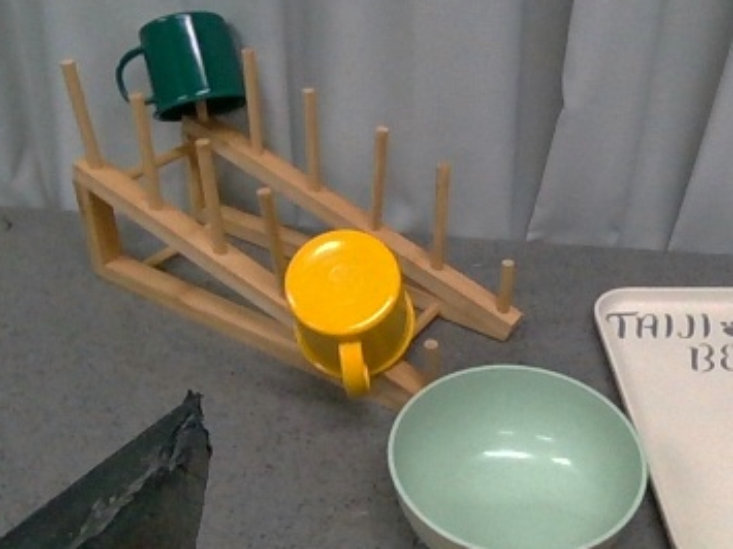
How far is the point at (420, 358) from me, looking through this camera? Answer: 577 millimetres
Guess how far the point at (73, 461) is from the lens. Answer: 505 millimetres
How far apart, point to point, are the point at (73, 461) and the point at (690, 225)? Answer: 508 millimetres
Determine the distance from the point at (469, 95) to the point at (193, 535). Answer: 581 millimetres
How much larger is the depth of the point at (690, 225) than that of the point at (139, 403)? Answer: 137 millimetres
